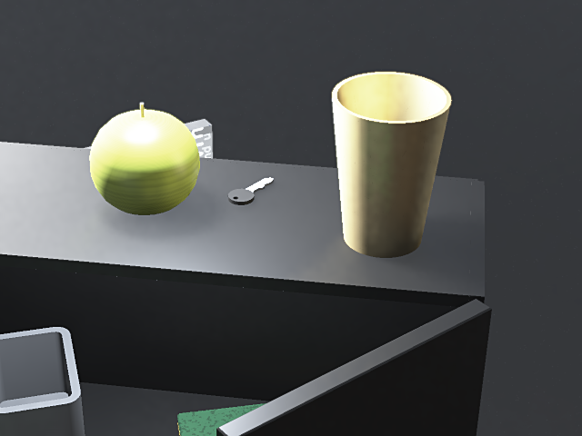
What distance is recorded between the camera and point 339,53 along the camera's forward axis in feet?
16.376

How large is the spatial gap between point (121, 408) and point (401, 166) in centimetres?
39.1

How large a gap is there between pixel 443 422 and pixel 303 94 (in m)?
3.909

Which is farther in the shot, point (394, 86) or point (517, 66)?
point (517, 66)

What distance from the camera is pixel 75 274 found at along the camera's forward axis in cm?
99.1

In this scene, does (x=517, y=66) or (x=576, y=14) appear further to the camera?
(x=576, y=14)

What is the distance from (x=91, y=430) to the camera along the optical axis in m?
0.997

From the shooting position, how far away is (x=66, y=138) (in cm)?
429.6

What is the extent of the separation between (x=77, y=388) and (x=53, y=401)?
23mm

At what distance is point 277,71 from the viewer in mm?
4825

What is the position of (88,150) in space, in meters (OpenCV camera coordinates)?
(-0.157, -0.053, 0.930)

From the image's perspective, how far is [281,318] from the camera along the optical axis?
3.233 ft

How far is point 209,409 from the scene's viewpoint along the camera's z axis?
1.022m

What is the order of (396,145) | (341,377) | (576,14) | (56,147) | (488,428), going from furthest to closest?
(576,14) → (488,428) → (56,147) → (396,145) → (341,377)

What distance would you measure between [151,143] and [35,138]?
3590 mm

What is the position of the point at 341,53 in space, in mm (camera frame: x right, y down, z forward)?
(210, -688, 4992)

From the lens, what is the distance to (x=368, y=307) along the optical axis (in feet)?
3.176

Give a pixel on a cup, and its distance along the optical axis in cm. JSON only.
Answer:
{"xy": [387, 158], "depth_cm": 75.5}
